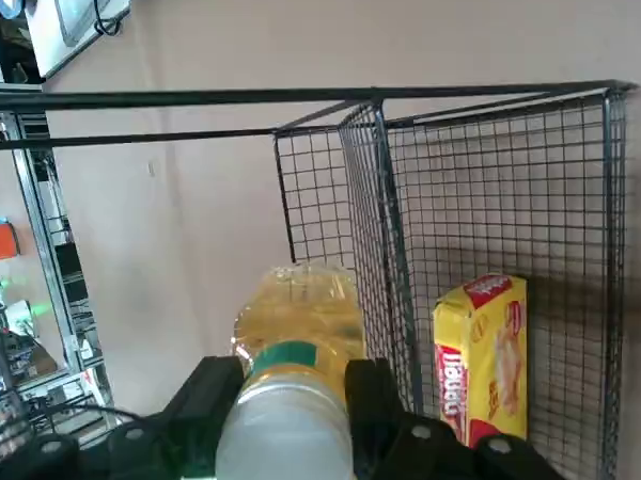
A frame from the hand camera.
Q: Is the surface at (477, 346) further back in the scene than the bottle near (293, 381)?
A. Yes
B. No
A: A
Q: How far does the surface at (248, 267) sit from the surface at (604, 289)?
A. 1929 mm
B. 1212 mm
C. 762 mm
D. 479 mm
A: D
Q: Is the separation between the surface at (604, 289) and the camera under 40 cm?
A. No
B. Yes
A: B
